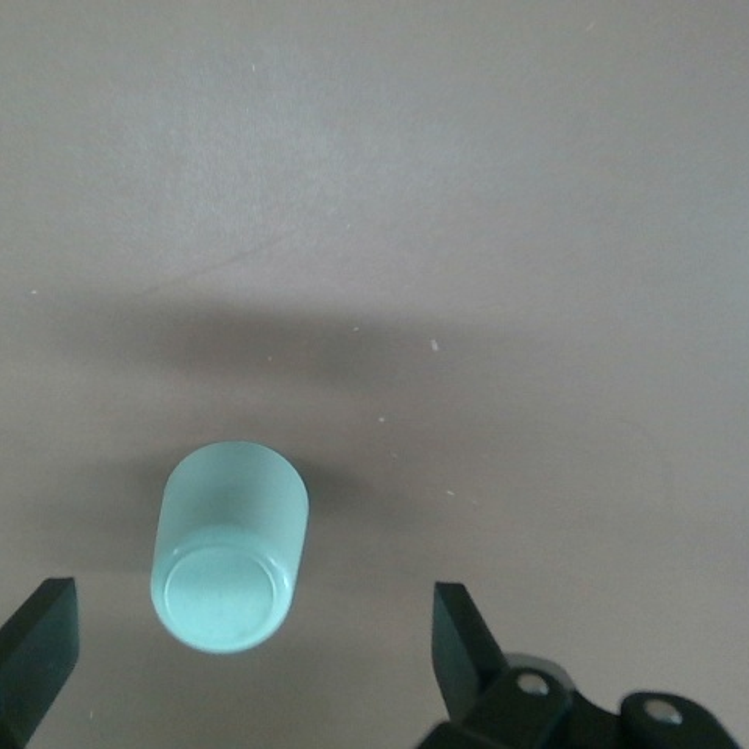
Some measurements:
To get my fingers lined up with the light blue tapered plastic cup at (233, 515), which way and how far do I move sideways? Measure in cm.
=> left 1.6cm
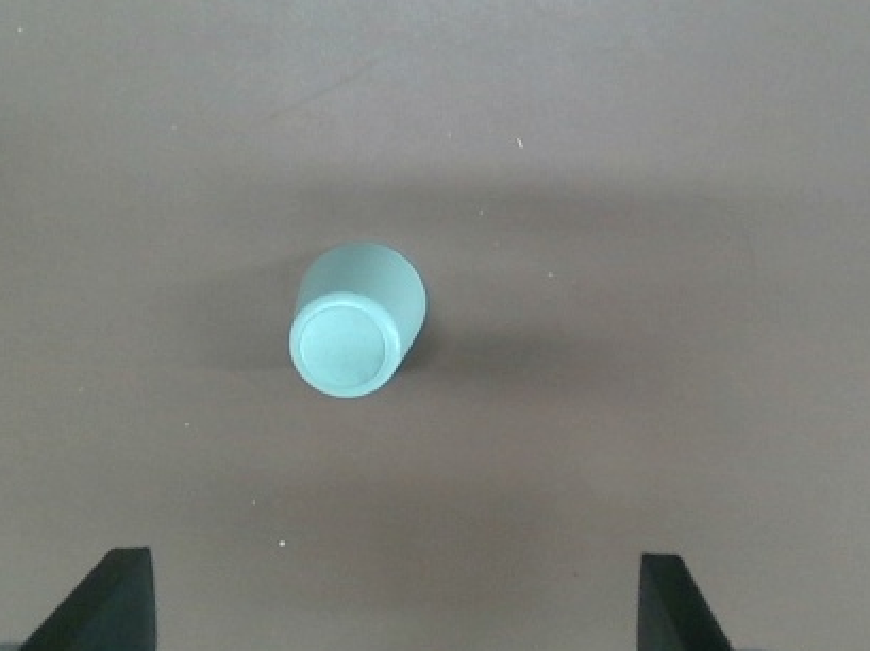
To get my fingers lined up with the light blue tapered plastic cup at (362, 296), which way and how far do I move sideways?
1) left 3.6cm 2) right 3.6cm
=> 1
